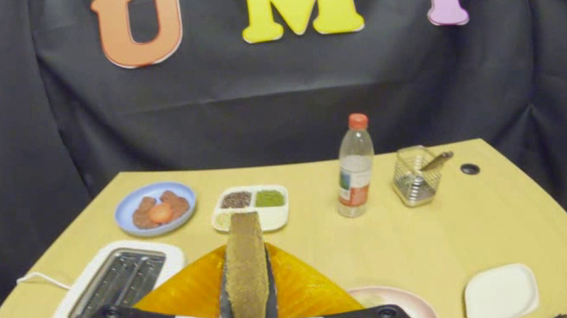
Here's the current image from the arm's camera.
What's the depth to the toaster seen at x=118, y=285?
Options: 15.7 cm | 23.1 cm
23.1 cm
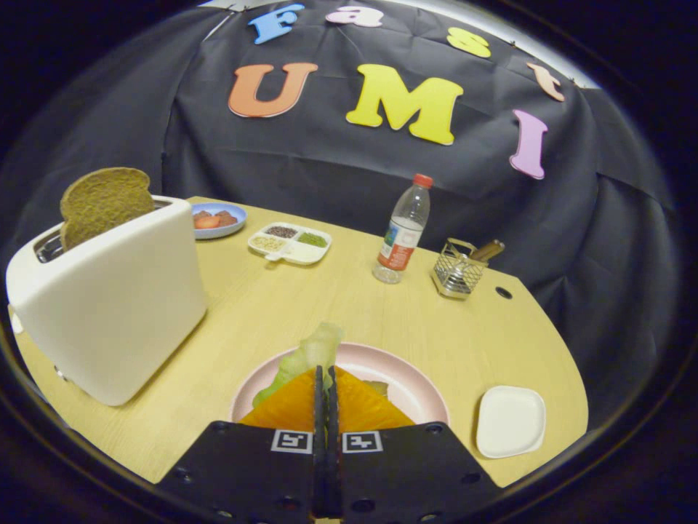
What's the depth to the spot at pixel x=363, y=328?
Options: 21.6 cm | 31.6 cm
31.6 cm
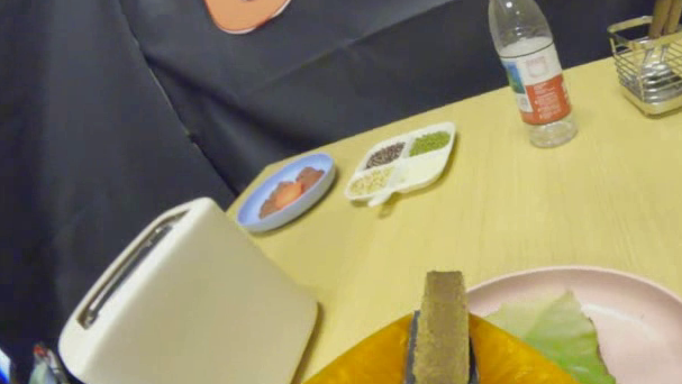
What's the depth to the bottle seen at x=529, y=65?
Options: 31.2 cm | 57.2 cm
31.2 cm
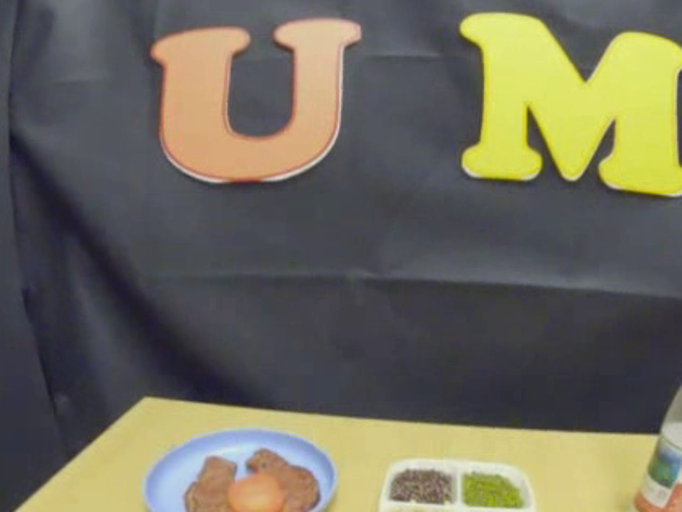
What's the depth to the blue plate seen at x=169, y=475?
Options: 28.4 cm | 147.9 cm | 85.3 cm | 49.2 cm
49.2 cm
